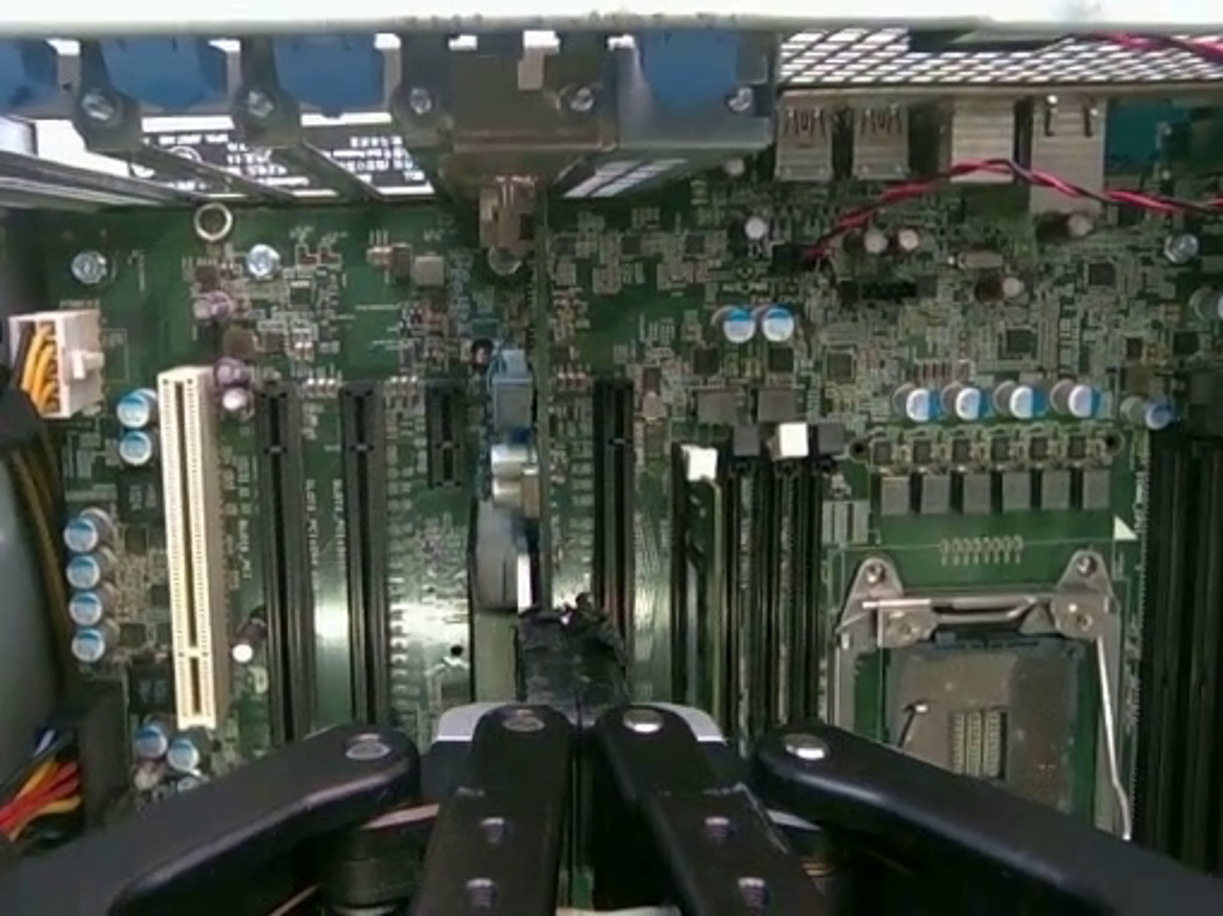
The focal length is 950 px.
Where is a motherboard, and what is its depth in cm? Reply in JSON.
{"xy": [835, 454], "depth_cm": 22.7}
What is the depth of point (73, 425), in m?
0.230
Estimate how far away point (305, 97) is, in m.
0.111
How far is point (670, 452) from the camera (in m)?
0.236
